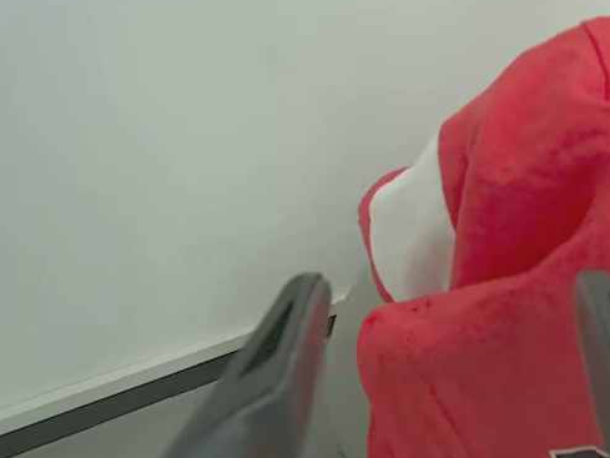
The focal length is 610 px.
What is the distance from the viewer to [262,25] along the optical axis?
666mm

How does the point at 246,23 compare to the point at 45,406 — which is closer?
the point at 246,23

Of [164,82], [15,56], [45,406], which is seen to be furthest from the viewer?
[45,406]

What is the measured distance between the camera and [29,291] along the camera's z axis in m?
0.673

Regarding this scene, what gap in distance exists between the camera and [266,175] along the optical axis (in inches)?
29.77

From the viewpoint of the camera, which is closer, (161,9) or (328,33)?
(161,9)

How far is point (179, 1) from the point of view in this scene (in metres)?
0.612

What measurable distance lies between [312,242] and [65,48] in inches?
15.14

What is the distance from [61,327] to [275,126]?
0.316m

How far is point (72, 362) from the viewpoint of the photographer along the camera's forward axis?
739 millimetres

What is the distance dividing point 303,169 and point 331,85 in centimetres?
11.0

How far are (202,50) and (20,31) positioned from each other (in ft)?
0.518

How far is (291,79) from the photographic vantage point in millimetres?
712

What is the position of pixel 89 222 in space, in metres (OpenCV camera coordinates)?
(-0.213, -0.006, 0.673)

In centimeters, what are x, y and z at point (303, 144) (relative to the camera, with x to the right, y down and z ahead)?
(0.0, -10.4, 76.4)

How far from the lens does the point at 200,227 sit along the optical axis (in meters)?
0.746

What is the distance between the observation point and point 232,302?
2.700ft

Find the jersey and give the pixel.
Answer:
[538,316]
